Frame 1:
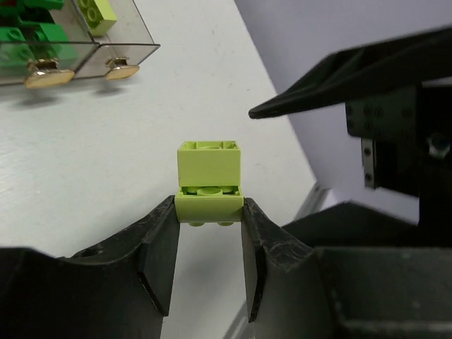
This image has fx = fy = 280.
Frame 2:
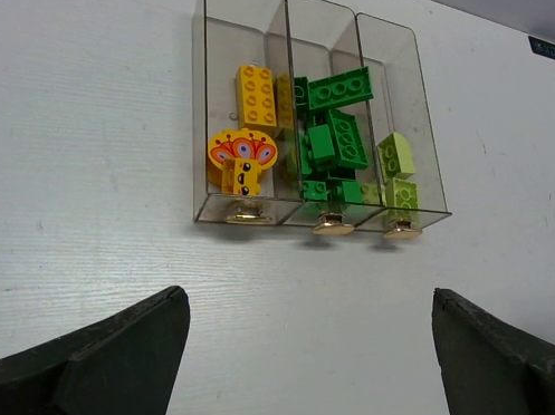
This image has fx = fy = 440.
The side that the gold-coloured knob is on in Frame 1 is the left.
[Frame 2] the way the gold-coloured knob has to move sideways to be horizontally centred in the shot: left.
